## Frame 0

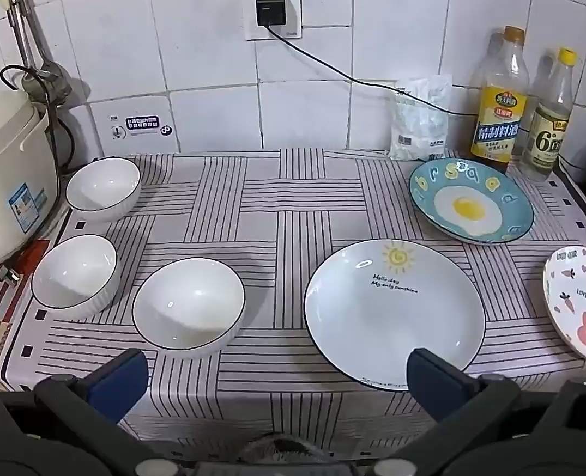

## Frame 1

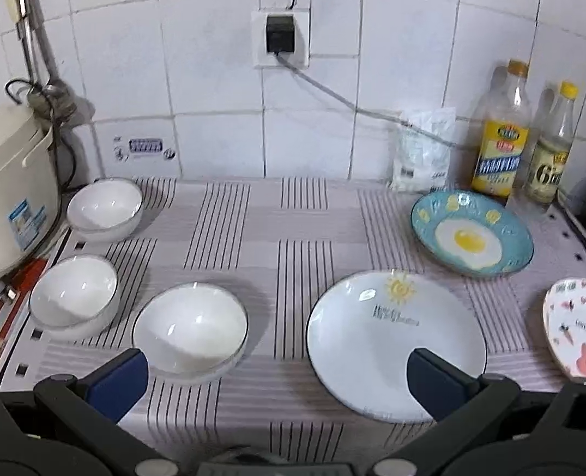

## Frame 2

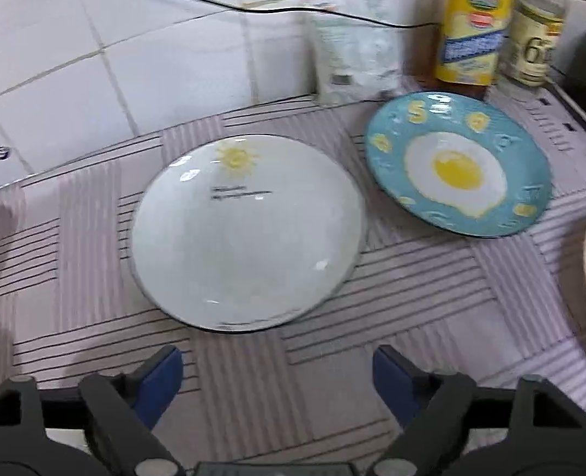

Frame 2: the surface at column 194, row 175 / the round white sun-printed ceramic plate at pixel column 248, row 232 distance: 76 millimetres.
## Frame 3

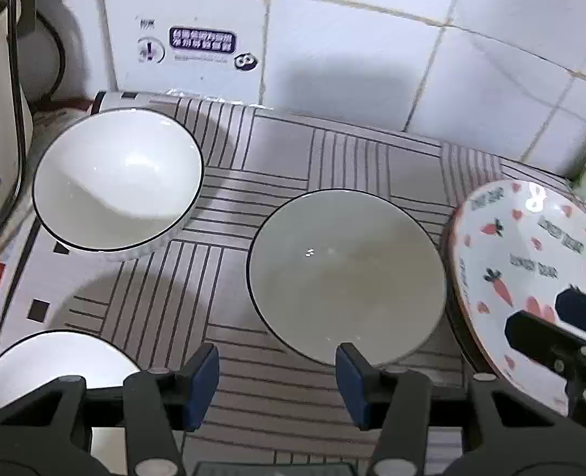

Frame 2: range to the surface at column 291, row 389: 278 millimetres.
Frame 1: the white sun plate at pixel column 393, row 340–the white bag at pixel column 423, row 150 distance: 322 millimetres.
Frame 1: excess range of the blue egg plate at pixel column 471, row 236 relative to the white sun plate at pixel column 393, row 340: 145 millimetres.
